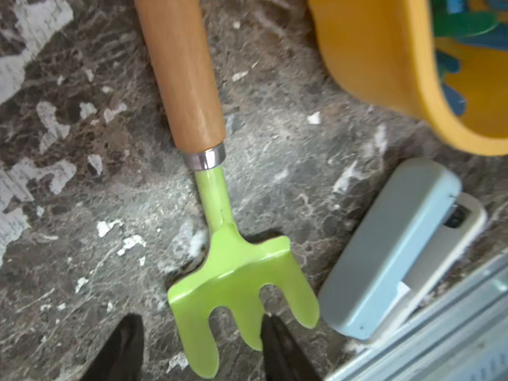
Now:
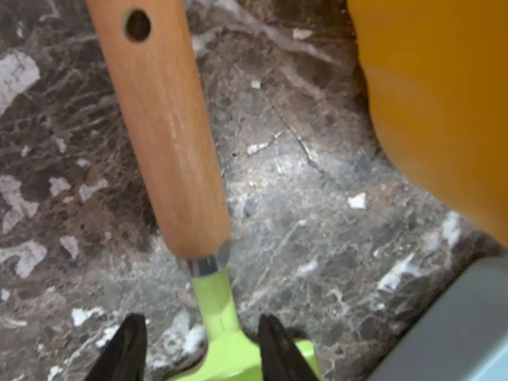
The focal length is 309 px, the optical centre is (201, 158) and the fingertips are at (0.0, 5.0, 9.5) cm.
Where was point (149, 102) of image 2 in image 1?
[169, 22]
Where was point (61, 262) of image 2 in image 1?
[88, 179]
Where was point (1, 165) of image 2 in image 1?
[40, 92]
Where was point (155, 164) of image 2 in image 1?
[172, 73]
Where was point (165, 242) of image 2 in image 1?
[178, 144]
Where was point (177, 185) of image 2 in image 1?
[188, 90]
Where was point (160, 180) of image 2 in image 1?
[176, 86]
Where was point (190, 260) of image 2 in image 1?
[200, 153]
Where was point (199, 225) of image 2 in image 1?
[205, 122]
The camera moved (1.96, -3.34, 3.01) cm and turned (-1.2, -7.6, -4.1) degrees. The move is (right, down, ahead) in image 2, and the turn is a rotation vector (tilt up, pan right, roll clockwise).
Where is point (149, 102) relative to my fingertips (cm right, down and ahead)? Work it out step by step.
Match in image 1: (169, 22)
Lens distortion: small, but non-square pixels can throw off triangulation
Depth by eye ≈ 7.7 cm
Right of the camera = (x - centre x) × depth / focal length = (149 - 201) × 7.7 / 309 = -1.3 cm
Down from the camera = (y - centre y) × depth / focal length = (102 - 158) × 7.7 / 309 = -1.4 cm
From the fingertips = (right, down, depth) - fingertips = (-1.3, -1.4, 7.7) - (0.0, 5.0, 9.5) = (-1.3, -6.4, -1.8) cm
If I closed now, would that point be between the fingertips? no
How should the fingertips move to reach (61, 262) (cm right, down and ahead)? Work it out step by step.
Match in image 1: (88, 179)
Lens distortion: small
Corrected for the turn = (88, 179) rotated by (1.2, 7.6, 4.1) degrees = (132, 165)
Shift in y = 165 - 262 = -97 px
Pixels from centre = 165 - 158 = 7 px
Depth = (focal length × move down - pixels from centre × move ahead) / shift = (309 × (-3.34) - 7 × 3.01) / (-97) = (-1032.06 - 21.07) / (-97) = -1053.13 / (-97) = 10.9 cm
Right of the camera ≈ -4.9 cm
Down from the camera ≈ 3.4 cm
From the fingertips = (right, down, depth) - fingertips = (-4.9, 3.4, 10.9) - (0.0, 5.0, 9.5) = (-4.9, -1.6, 1.4) cm
If I closed now, would that point be between the fingertips? no
